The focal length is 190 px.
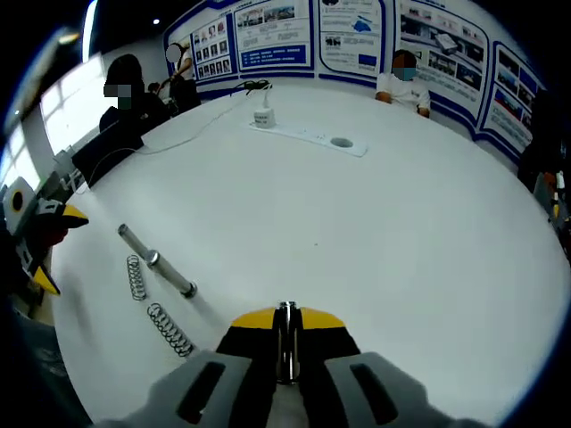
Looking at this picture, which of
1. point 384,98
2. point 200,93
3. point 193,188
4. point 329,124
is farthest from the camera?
point 200,93

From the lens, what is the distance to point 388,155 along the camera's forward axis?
0.284 meters

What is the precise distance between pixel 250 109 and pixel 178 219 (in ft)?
1.454

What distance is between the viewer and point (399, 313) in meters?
0.121

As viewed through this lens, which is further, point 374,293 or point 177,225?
point 177,225

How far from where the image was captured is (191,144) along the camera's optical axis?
34.8 centimetres

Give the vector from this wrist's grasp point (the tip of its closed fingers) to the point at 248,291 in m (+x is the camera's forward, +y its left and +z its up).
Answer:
(0.018, 0.037, 0.004)

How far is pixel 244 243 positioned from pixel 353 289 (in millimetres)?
106

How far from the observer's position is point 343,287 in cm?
14.2

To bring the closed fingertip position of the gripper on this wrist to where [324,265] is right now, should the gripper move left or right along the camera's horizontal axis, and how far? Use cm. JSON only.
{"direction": "right", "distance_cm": 2.7}

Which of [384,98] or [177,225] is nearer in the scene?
[177,225]

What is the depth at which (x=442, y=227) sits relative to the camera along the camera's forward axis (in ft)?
0.577

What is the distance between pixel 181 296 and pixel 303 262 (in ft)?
0.375

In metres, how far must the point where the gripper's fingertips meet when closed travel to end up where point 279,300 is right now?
0.017

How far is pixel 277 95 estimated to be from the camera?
0.614 m

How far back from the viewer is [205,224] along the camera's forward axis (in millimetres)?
193

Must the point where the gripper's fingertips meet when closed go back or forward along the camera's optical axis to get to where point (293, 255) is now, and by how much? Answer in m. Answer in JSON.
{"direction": "forward", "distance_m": 0.039}

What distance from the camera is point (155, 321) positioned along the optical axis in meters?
0.117

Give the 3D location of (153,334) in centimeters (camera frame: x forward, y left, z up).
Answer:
(11.0, 11.9, -10.0)

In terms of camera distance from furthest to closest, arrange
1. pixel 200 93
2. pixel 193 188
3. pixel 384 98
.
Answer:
pixel 200 93, pixel 384 98, pixel 193 188

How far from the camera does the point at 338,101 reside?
55.1cm

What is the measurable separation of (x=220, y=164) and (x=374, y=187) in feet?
0.746

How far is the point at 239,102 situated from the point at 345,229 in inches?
24.99

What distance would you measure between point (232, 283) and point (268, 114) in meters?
0.328

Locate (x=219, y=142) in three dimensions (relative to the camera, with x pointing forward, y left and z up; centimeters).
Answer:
(33.6, 13.9, 15.7)

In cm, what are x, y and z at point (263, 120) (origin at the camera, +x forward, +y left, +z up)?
(34.3, 5.1, 20.4)

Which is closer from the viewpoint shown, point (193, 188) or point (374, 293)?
point (374, 293)
